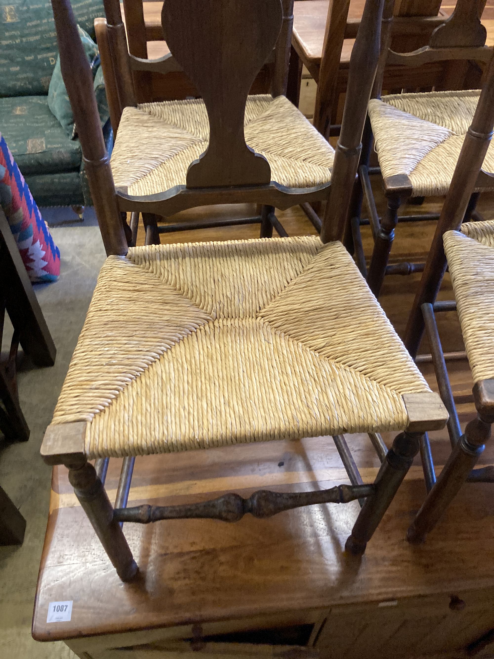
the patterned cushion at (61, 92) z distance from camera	2356mm.
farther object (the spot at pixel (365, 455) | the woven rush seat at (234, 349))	The spot at pixel (365, 455).
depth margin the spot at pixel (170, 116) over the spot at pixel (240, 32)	528mm.
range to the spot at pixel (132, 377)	919mm.
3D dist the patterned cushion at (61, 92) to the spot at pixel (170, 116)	1127mm.
